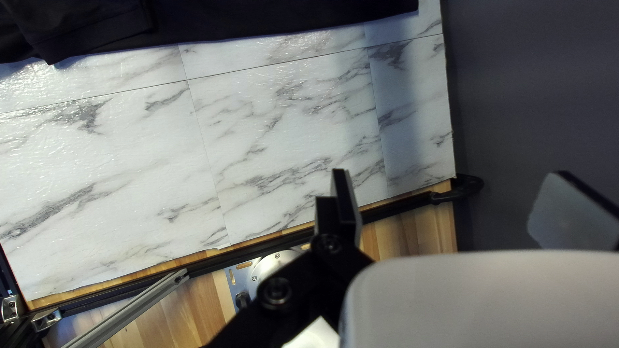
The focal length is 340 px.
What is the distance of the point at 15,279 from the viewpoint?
1.598 ft

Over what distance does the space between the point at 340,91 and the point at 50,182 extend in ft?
1.52

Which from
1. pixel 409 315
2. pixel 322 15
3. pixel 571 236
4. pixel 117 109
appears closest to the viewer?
pixel 409 315

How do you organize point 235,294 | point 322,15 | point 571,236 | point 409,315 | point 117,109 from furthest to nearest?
point 235,294
point 322,15
point 117,109
point 571,236
point 409,315

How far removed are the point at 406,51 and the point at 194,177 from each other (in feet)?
1.40

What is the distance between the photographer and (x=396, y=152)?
2.118 feet

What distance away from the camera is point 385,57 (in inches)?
23.90

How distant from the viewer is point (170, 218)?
0.54 m

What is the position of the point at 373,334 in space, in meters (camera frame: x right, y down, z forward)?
(0.012, 0.031, 0.065)

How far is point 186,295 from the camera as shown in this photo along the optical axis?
57.2 cm

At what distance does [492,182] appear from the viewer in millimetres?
668

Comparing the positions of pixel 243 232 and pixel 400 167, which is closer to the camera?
pixel 243 232

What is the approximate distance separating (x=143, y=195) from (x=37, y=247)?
0.532 ft

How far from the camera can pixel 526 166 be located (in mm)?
597

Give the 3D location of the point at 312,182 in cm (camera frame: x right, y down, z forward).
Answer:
(0.5, 1.5, 60.4)

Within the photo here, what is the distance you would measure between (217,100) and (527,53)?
48.6 cm

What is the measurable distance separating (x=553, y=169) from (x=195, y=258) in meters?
0.59

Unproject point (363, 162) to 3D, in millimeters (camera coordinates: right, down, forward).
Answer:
(97, -21, 628)

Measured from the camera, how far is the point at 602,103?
473 mm

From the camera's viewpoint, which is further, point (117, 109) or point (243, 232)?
point (243, 232)

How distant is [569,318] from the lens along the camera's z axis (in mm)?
66

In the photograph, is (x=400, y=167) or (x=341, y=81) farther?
(x=400, y=167)
